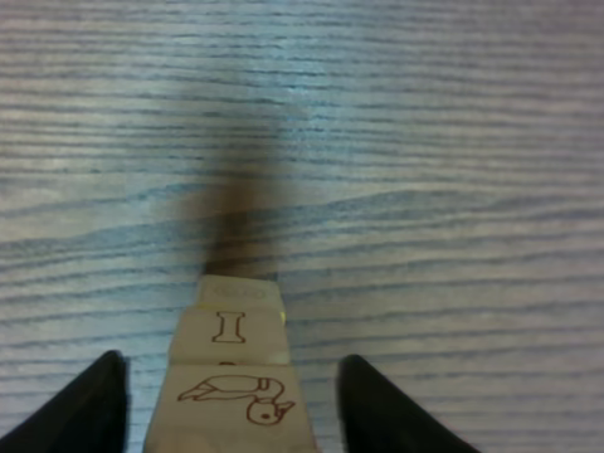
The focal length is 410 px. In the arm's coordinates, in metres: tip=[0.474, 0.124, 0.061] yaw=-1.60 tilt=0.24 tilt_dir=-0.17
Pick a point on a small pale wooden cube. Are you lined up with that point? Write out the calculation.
Small pale wooden cube: pixel (219, 337)
Where the gripper would land: (242, 374)
Error right in the image ≈ -0.006 m
Error up in the image ≈ 0.003 m
Image right, in the arm's axes = (cos(yaw), sin(yaw)) = (cos(-1.60), sin(-1.60)) = (-0.029, -1.000)
Image up, in the arm's axes = (-sin(yaw), cos(yaw)) = (1.000, -0.029)
Move = error right × image right + error up × image up = -0.006 × (-0.029, -1.000) + 0.003 × (1.000, -0.029) = (0.003, 0.006) m
Goal = tip + move = (0.474, 0.124) + (0.003, 0.006) = (0.477, 0.130) m
Distance to move = √(0.003² + 0.006²) = 0.007 m
Lined up (within 0.02 m)? 0.007 < 0.02, so yes
